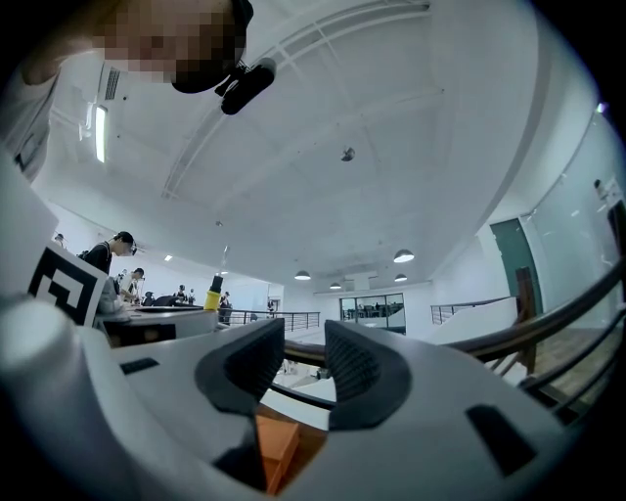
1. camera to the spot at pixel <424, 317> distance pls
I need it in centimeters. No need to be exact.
around 458 centimeters
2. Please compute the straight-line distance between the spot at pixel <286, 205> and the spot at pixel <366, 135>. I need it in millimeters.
around 2091 millimeters
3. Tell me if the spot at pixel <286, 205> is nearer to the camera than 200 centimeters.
no
